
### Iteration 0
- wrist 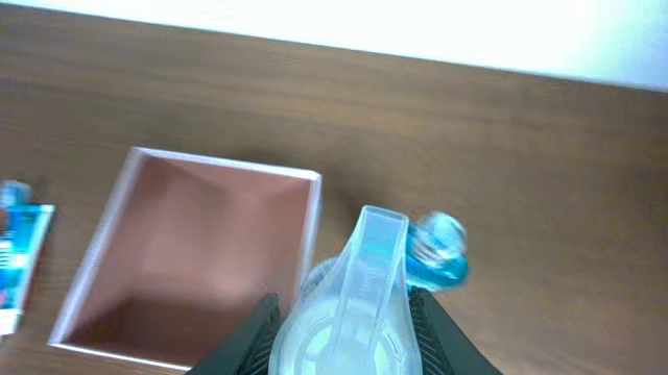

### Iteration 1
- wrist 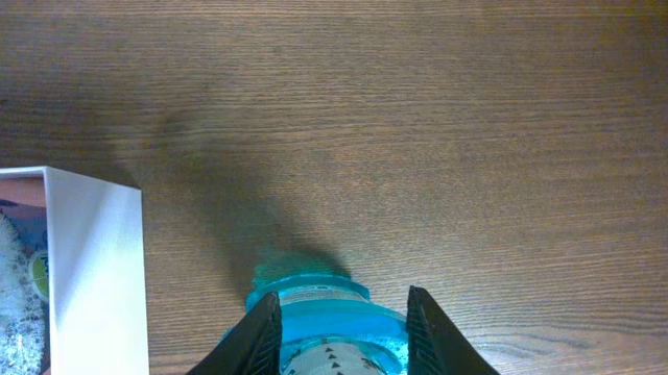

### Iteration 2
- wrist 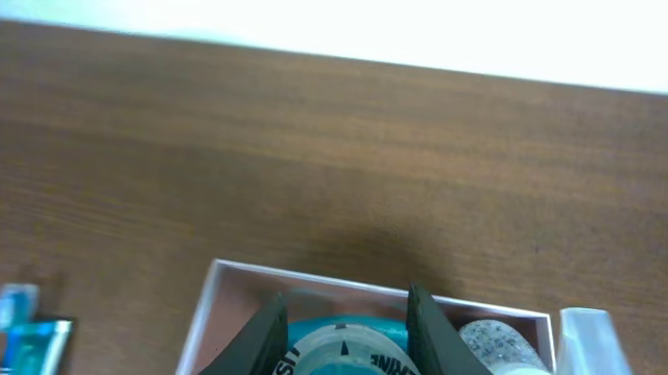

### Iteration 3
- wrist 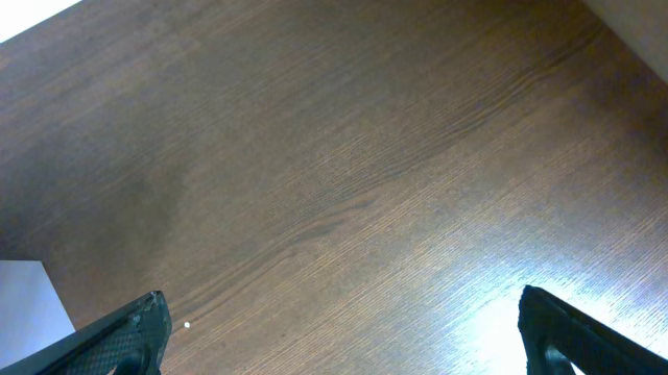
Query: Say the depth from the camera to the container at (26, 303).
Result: 309 mm.
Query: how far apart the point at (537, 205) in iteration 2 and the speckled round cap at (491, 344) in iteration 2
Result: 193 mm.
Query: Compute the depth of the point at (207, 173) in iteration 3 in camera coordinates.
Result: 376 mm.
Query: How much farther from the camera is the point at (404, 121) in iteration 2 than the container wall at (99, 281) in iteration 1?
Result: 189 mm.
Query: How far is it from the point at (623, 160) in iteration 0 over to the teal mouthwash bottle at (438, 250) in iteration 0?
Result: 416 mm.
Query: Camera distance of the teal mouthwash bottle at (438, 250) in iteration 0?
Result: 227 mm.
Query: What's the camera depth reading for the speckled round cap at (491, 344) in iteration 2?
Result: 168 mm.
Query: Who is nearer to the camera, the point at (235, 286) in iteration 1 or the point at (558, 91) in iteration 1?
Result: The point at (235, 286) in iteration 1.
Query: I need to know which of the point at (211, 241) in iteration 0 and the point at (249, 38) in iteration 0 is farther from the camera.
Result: The point at (249, 38) in iteration 0.
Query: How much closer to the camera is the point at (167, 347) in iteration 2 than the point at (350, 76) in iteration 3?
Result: 136 mm.
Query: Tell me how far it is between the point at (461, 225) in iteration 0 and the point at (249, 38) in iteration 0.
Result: 431 mm.
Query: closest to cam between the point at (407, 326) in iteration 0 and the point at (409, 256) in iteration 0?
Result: The point at (407, 326) in iteration 0.
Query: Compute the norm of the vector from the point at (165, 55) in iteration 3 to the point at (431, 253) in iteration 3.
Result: 388 mm.
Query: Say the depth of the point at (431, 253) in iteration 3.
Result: 354 mm.
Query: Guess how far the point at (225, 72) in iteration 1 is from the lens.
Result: 248 mm.
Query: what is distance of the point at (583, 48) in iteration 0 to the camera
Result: 475 mm.
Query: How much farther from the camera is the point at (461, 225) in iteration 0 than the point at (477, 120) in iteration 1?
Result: 150 mm.
